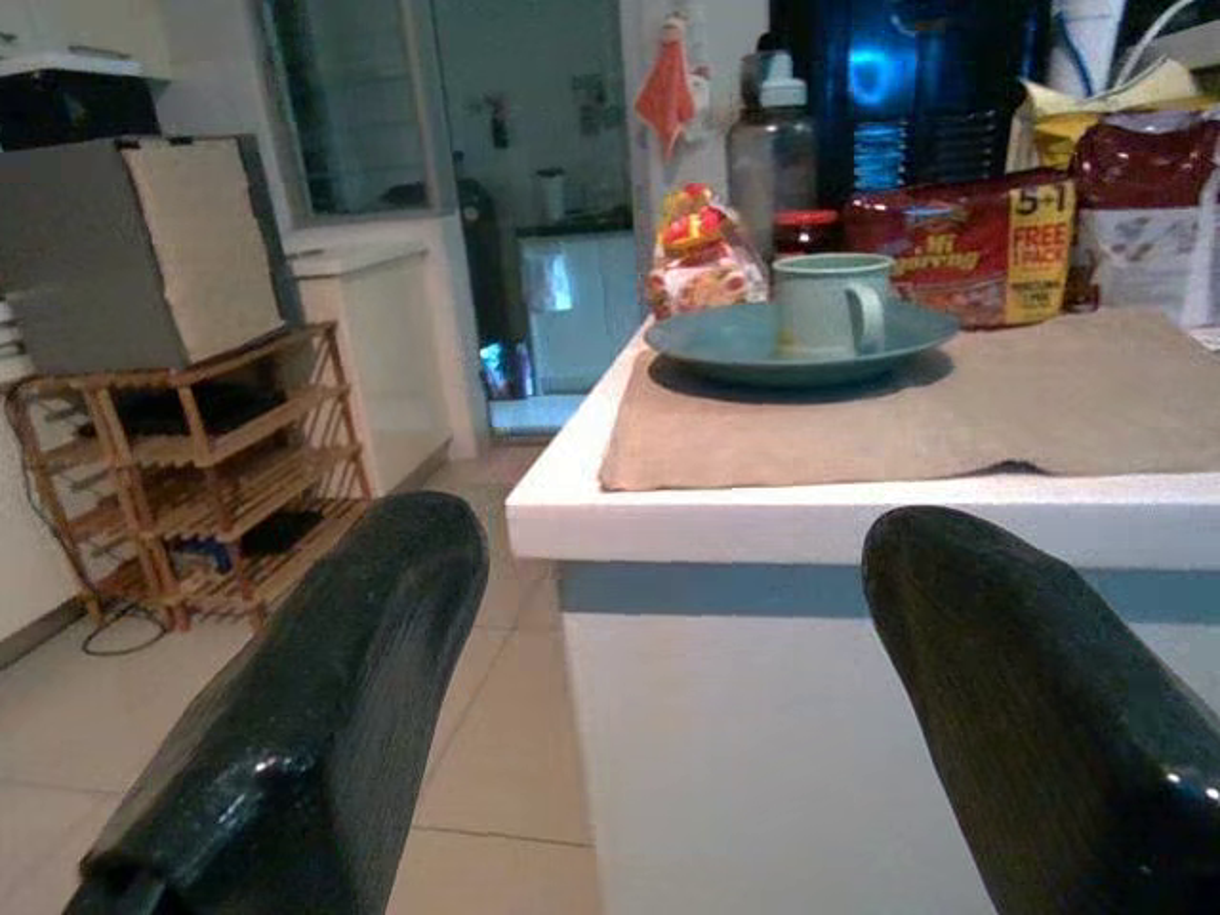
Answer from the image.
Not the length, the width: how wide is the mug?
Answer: 6.9 cm
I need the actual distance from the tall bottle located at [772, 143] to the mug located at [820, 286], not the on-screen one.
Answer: 30.6 cm
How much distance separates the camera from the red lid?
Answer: 72.0 cm
